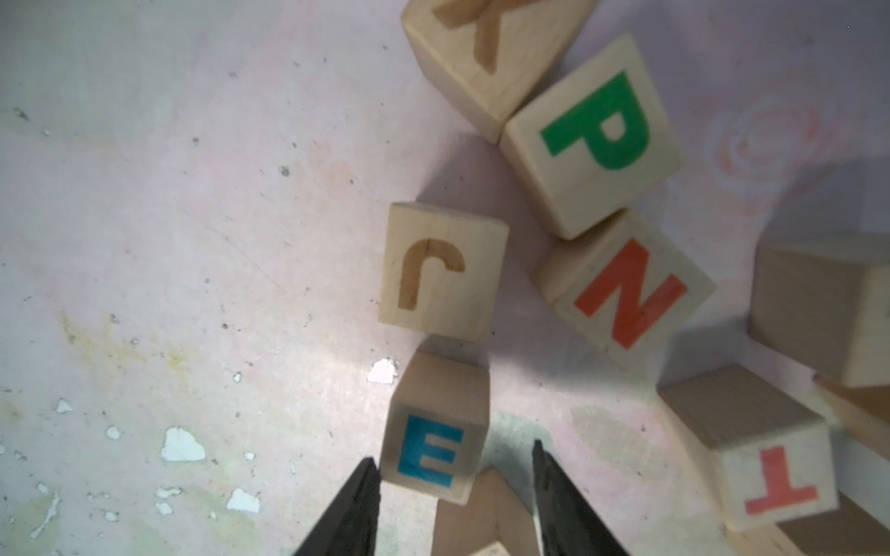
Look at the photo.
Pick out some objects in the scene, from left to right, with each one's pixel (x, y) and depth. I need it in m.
- wooden letter block: [437, 426]; 0.090 m
- wooden letter block: [442, 269]; 0.079 m
- wooden letter block: [486, 57]; 0.066 m
- wooden letter block: [494, 521]; 0.106 m
- wooden letter block: [602, 135]; 0.068 m
- wooden letter block: [621, 284]; 0.077 m
- wooden letter block: [763, 457]; 0.086 m

